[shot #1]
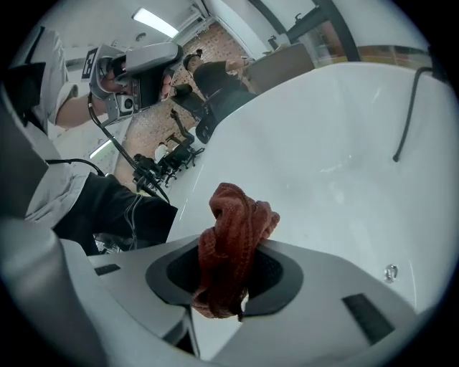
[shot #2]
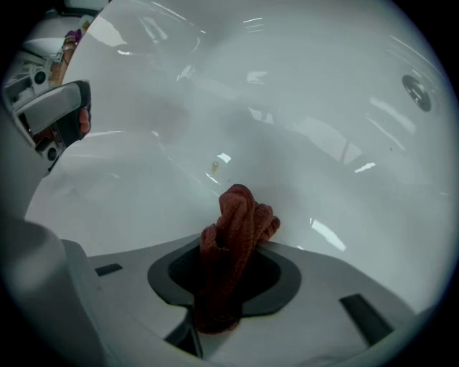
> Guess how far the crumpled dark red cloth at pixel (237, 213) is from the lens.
8.7 centimeters
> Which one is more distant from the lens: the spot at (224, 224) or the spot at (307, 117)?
The spot at (307, 117)
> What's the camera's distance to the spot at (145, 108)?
21.8 centimeters
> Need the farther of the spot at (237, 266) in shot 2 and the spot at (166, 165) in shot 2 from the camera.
The spot at (166, 165) in shot 2
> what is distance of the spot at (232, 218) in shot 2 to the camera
8.8 centimeters
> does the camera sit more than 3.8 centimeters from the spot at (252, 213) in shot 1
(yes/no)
Yes
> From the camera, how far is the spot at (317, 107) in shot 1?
34.1 centimeters
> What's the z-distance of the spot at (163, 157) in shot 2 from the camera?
22.6 centimeters
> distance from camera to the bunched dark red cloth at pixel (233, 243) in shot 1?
7.8 centimeters
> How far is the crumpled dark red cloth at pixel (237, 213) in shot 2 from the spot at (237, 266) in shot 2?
4.4 centimeters
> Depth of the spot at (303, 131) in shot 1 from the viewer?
41.3 centimeters
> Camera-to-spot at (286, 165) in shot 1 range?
48.3 centimeters
